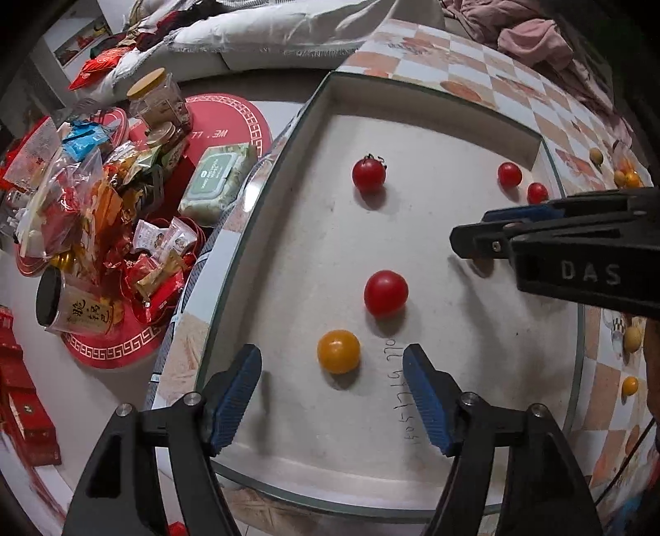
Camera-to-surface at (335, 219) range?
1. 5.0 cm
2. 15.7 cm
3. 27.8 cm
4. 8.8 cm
2.
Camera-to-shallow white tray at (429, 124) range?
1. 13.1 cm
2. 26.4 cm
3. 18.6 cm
3.
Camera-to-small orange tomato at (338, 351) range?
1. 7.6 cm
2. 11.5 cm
2.
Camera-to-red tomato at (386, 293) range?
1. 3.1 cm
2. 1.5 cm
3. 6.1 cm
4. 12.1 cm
4.
